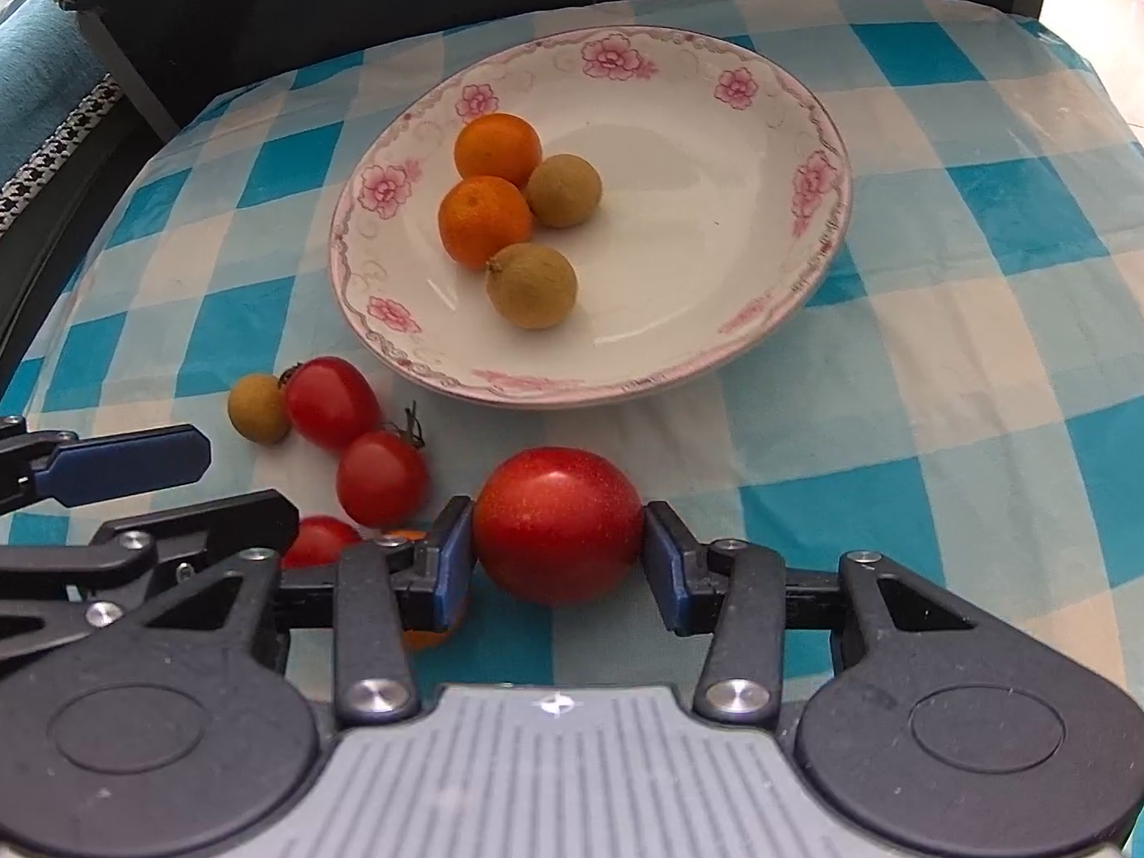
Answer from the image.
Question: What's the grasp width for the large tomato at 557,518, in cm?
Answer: I'd estimate 3.6cm.

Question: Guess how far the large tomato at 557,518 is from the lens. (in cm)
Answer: Close to 12.1cm.

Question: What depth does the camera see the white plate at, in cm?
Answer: 20.5cm from the camera.

